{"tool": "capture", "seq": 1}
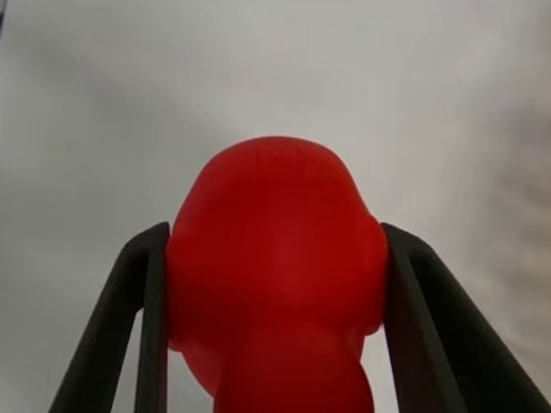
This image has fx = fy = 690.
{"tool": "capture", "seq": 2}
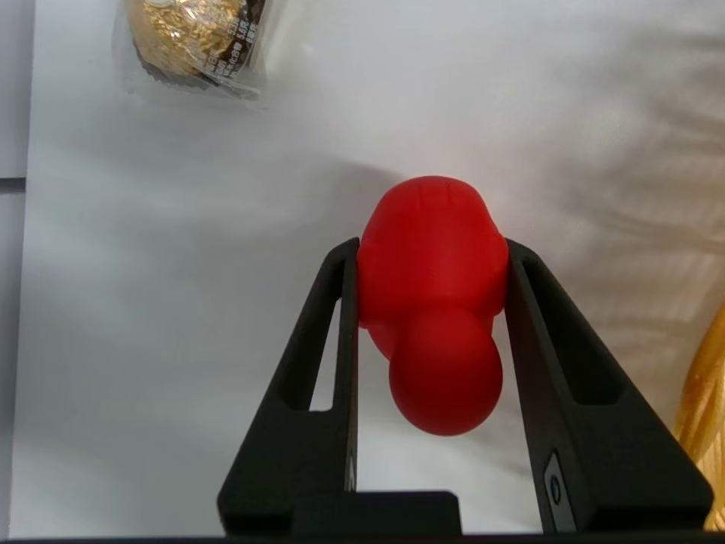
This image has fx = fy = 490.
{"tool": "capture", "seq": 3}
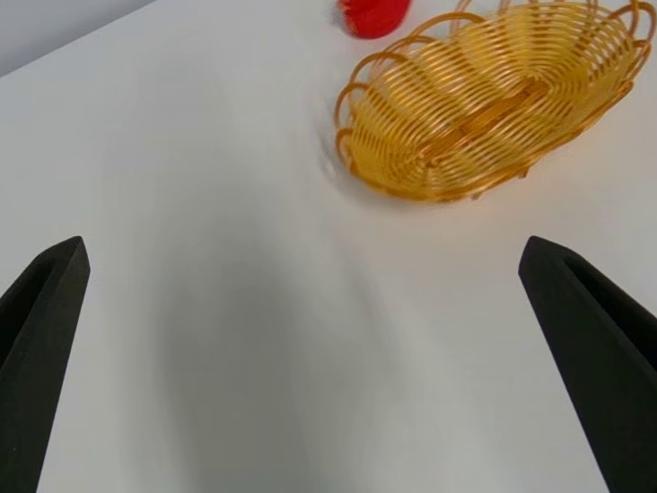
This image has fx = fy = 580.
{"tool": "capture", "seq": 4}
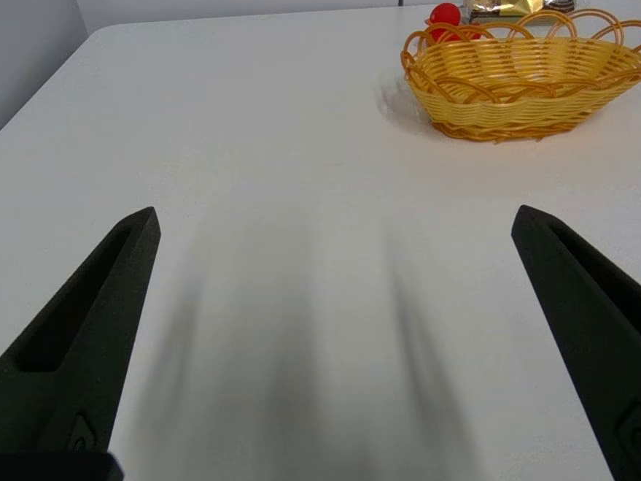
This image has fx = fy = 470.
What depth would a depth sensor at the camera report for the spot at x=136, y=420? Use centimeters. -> about 18.7 centimetres
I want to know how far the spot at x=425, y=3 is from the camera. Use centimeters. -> about 58.0 centimetres
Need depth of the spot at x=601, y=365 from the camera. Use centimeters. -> about 8.6 centimetres
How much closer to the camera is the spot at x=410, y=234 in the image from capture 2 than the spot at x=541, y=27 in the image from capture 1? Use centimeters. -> 9.6 centimetres
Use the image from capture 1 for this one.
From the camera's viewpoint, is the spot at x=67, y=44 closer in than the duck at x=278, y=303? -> no
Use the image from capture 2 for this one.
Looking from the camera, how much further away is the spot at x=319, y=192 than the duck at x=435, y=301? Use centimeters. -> about 5.7 centimetres
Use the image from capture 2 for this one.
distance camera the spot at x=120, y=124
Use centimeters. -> about 17.8 centimetres
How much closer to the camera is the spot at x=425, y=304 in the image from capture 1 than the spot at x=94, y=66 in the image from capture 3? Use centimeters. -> 38.8 centimetres
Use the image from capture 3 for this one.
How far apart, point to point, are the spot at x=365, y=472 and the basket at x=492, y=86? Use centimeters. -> about 24.1 centimetres
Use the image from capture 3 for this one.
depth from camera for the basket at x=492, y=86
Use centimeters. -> about 37.2 centimetres
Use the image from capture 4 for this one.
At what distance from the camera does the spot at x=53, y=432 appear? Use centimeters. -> about 6.6 centimetres
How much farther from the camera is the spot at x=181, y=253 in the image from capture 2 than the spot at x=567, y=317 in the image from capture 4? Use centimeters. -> 8.3 centimetres
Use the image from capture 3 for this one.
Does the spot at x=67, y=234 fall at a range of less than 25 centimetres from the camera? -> no
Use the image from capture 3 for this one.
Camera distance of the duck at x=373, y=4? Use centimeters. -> about 41.5 centimetres
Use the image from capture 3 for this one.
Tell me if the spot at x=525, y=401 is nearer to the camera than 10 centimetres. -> no
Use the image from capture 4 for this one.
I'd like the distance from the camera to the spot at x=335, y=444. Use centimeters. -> about 17.8 centimetres
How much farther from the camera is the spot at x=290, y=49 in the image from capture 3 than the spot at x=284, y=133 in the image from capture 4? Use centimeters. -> 9.5 centimetres
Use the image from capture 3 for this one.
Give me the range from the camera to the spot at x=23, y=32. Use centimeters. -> about 50.4 centimetres
